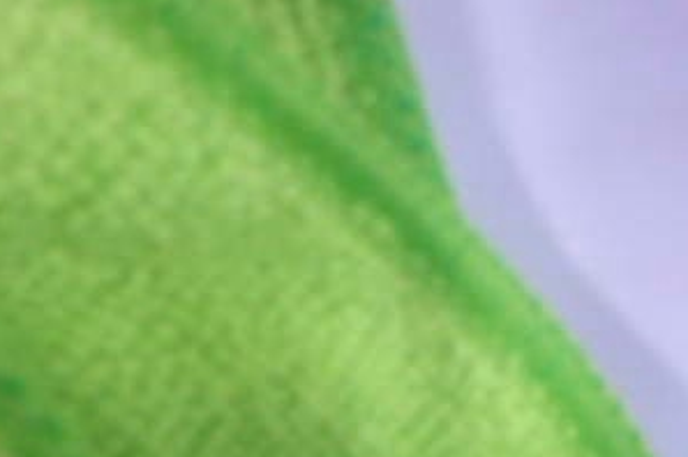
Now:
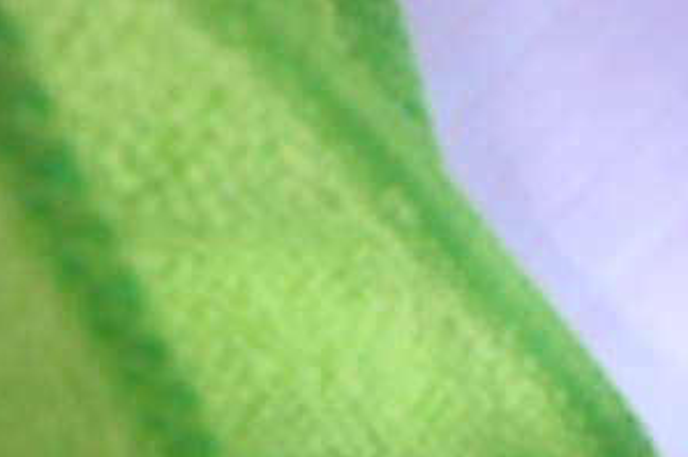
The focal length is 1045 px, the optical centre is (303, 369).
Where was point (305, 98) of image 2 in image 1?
moved
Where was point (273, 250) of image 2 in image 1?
moved
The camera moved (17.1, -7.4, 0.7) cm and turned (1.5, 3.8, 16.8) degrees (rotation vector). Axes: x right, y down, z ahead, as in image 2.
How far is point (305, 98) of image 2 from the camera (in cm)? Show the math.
In image 1: it moved, so can't triangulate
Depth by eye ≈ 9.0 cm
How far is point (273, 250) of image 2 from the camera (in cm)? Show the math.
In image 1: it moved, so can't triangulate
Depth by eye ≈ 9.2 cm
